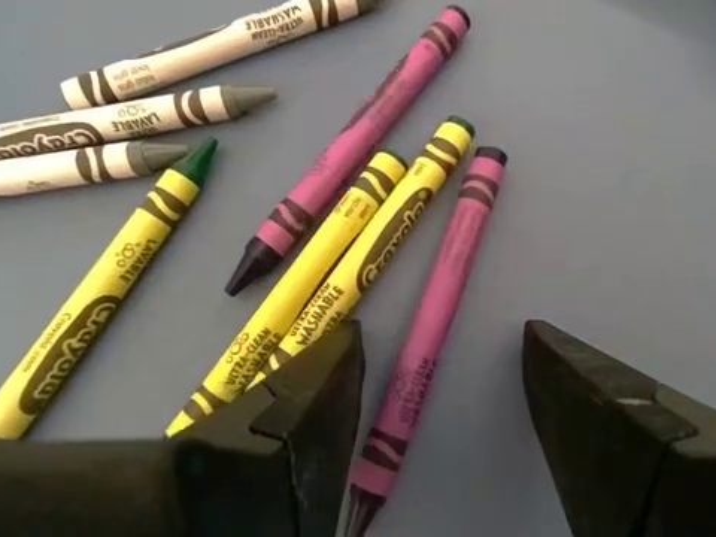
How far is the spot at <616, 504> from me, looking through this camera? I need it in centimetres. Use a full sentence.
The spot at <616, 504> is at a depth of 6.8 cm.
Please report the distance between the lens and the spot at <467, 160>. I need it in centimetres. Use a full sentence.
Looking through the camera, the spot at <467, 160> is about 11.7 cm away.
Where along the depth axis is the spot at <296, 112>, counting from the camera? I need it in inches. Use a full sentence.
In this image, the depth of the spot at <296, 112> is roughly 4.9 in.
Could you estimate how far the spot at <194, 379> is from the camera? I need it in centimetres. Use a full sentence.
The camera is separated from the spot at <194, 379> by 10.9 cm.
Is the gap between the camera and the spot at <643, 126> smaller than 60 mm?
no
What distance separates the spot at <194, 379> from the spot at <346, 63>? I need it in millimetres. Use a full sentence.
The direct distance between the spot at <194, 379> and the spot at <346, 63> works out to 85 mm.
